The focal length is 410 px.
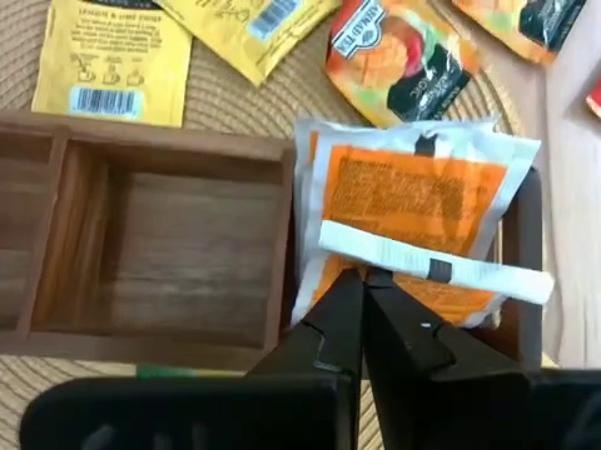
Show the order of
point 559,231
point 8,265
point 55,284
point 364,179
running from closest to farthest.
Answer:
point 364,179
point 55,284
point 8,265
point 559,231

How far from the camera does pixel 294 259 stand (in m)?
0.141

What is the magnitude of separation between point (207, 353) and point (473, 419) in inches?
4.20

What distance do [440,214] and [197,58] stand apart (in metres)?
0.143

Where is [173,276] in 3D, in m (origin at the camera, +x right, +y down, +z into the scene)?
(-0.054, 0.022, 0.178)

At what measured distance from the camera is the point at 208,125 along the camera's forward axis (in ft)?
0.640

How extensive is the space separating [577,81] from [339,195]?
0.560 ft

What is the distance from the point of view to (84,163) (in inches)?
6.16

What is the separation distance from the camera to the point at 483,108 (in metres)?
0.199

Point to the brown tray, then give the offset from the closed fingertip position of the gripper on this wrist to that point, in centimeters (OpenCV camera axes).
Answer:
(120, 250), offset (-9.4, -0.7, 7.1)

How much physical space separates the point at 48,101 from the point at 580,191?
25.6cm

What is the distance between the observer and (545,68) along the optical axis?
20.4 cm

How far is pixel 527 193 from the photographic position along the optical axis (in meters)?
0.127

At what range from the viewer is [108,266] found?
17.8cm

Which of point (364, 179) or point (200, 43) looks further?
point (200, 43)

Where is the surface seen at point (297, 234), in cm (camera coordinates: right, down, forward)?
(-0.1, 0.3, 13.8)

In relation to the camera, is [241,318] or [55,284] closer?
[55,284]

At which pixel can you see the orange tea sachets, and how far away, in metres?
[413,206], 0.121 metres

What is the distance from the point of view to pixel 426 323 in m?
0.073
